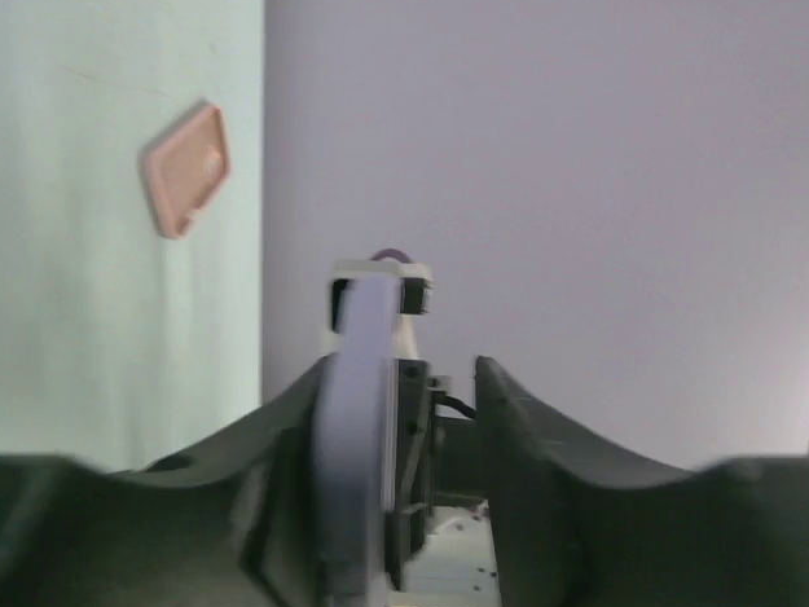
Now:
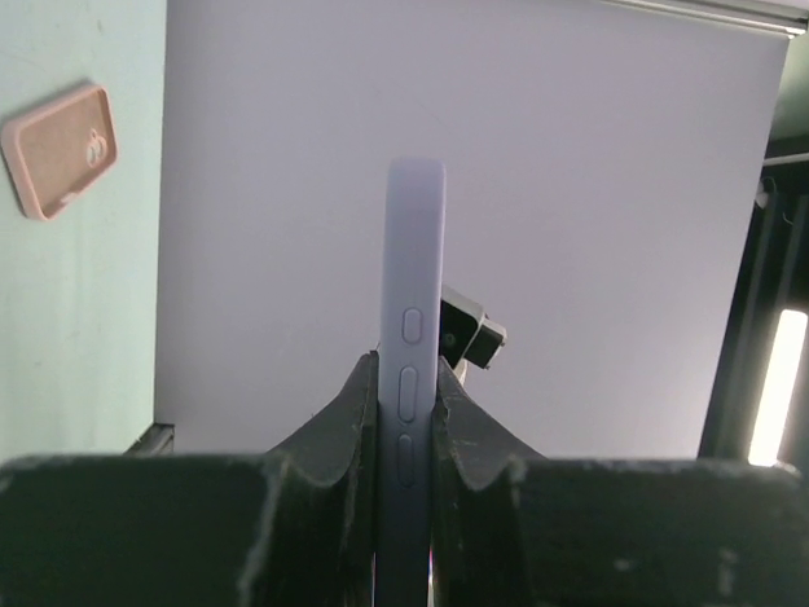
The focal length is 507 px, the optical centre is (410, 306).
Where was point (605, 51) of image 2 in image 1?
[714, 15]
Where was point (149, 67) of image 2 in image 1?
[251, 78]
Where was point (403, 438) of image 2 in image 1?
moved
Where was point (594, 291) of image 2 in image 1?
[699, 277]
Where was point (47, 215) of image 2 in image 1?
[179, 233]
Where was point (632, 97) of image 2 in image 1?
[745, 64]
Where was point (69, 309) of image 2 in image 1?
[196, 316]
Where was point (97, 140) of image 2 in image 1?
[213, 155]
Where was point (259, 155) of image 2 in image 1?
[352, 154]
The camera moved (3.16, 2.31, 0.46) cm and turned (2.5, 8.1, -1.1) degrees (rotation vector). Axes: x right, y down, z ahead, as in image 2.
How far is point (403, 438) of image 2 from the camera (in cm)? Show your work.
Same point in image 1: it moved, so can't triangulate
Depth by eye: about 9.6 cm
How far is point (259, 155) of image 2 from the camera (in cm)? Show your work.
Same point in image 1: (352, 154)
Lens distortion: small
Without the rotation = (352, 154) rotated by (-2.5, -8.1, 1.1) degrees = (282, 172)
Parallax in x = 282 - 259 = 23 px
Pixels from centre = 282 - 410 = -128 px
Depth = (focal length * move right - pixels from centre * move ahead) / parallax = (507 * 3.16 - (-128) * 0.46) / 23 = (1602.12 - (-58.88)) / 23 = 1661 / 23 = 72.2 cm
